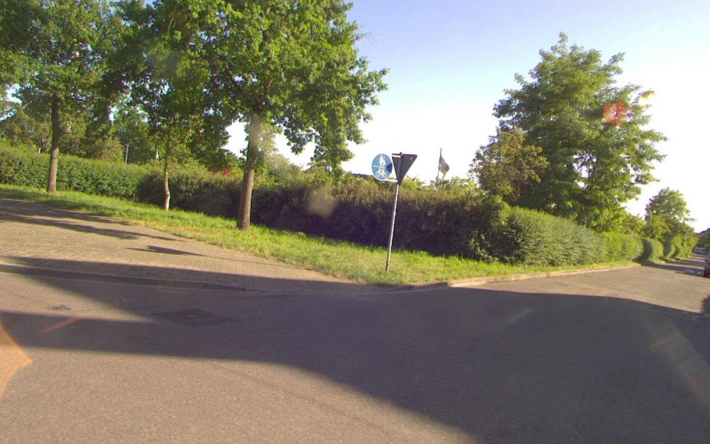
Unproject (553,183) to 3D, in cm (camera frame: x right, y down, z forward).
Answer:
(972, -182, 2327)

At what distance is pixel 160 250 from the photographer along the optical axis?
11019mm

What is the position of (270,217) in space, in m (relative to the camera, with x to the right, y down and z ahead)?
(-4.03, -0.19, 23.47)

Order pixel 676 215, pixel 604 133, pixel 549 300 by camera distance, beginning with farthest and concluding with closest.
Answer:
pixel 676 215, pixel 604 133, pixel 549 300

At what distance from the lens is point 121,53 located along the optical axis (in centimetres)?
1332

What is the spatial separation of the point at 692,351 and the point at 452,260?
856 centimetres

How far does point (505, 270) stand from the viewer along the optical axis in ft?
52.9

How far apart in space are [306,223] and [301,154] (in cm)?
870

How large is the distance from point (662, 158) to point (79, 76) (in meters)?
26.9

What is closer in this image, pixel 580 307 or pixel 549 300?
pixel 580 307

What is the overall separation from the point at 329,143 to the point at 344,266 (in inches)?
126

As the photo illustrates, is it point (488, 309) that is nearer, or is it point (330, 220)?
point (488, 309)

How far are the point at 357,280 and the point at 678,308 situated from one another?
9.33 meters

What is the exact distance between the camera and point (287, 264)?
38.2ft

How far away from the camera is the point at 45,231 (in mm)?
11567

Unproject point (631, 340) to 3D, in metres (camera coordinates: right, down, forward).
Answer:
(4.60, 1.89, 7.92)

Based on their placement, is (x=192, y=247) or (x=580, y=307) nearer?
(x=580, y=307)

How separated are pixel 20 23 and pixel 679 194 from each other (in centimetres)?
7351

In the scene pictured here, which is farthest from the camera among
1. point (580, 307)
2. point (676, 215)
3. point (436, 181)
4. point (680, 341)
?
point (676, 215)

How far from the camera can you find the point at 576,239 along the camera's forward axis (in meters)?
22.0

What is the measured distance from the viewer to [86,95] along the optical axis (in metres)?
23.6

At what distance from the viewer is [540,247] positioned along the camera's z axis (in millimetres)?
18172

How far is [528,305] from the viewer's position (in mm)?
10130
